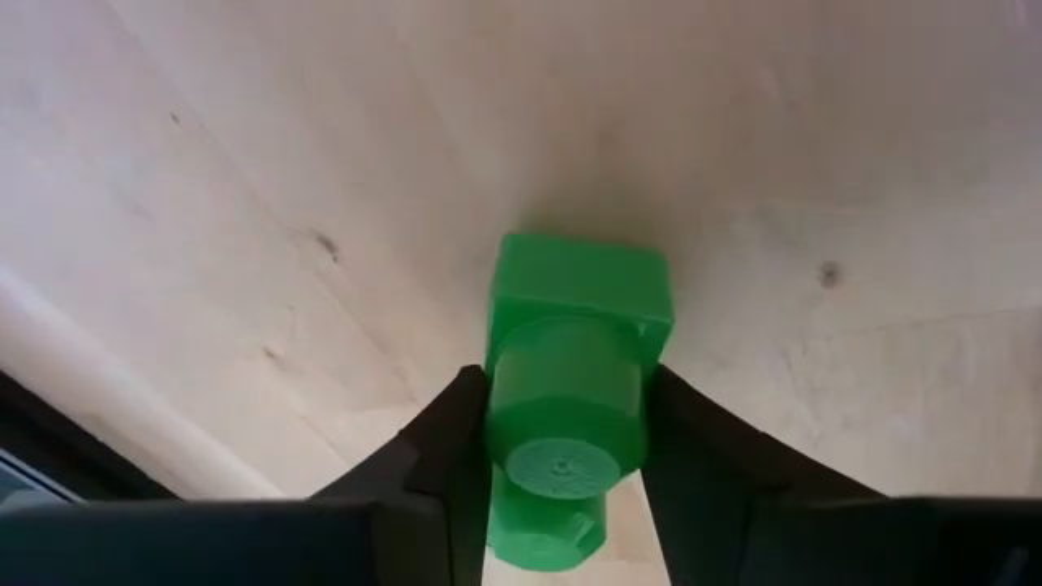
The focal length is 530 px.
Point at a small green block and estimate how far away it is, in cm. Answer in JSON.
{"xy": [569, 383], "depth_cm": 7.9}
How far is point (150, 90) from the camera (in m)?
0.10
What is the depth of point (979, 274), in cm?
8.5
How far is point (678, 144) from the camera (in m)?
0.08
